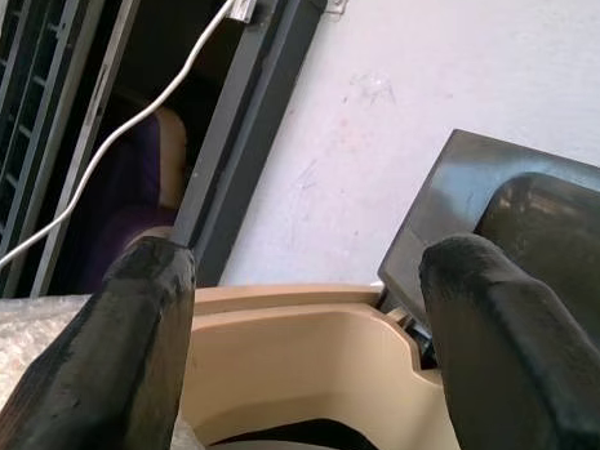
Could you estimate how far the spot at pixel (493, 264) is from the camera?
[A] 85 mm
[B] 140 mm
A
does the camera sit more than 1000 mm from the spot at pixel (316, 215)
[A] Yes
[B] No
B
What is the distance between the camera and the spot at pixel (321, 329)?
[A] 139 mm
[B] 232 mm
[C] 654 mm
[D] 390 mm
D
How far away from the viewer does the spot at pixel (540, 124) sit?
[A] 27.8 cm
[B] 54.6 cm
B
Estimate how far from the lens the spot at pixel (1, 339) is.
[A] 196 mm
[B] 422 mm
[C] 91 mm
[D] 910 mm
A
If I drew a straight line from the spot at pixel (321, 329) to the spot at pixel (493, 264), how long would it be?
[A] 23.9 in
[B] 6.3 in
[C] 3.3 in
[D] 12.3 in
D
